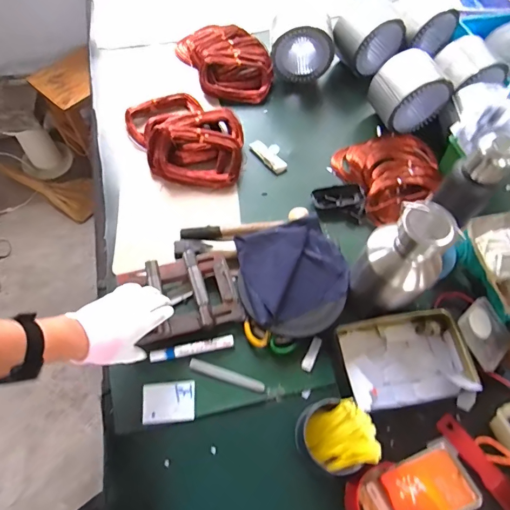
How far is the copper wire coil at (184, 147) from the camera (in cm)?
89.6
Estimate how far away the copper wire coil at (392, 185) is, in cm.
88.1
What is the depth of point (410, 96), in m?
0.858
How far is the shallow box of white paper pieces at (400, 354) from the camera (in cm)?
66.9
